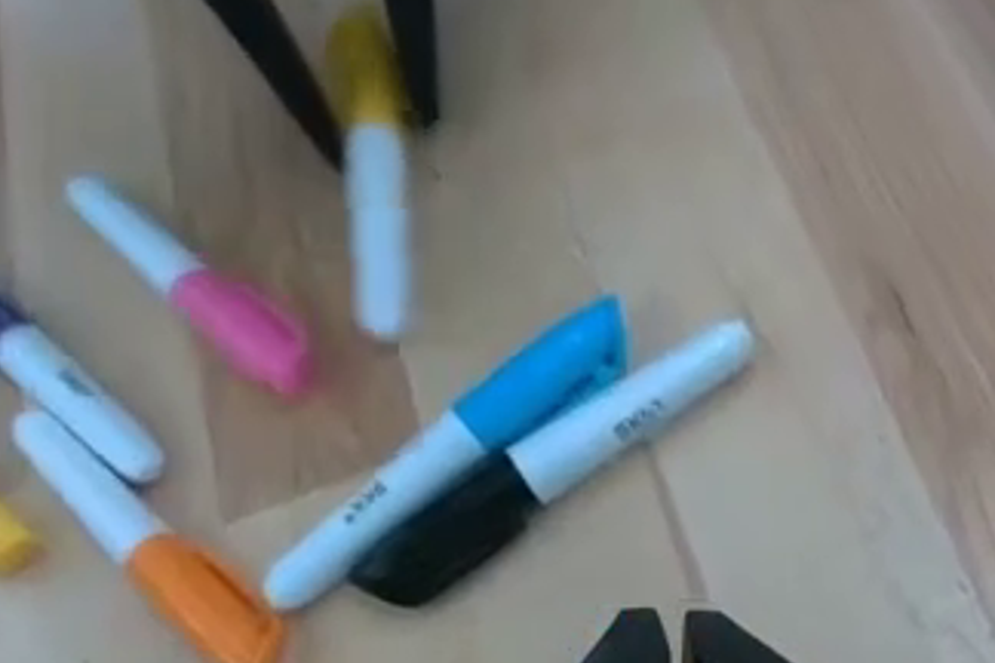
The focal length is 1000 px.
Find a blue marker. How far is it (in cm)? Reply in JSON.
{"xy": [566, 363], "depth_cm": 19.1}
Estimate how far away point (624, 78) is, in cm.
22.4
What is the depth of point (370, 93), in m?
0.232
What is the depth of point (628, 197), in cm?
21.3
